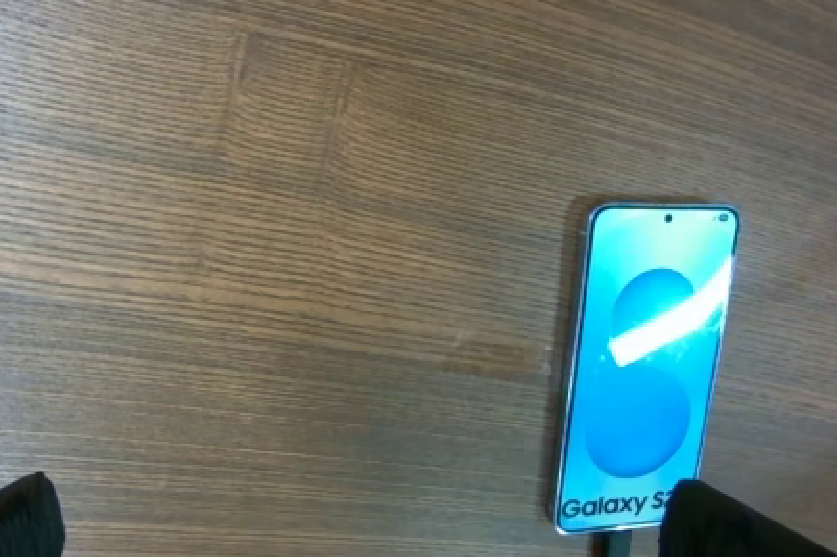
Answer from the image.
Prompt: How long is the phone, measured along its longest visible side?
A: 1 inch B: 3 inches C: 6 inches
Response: C

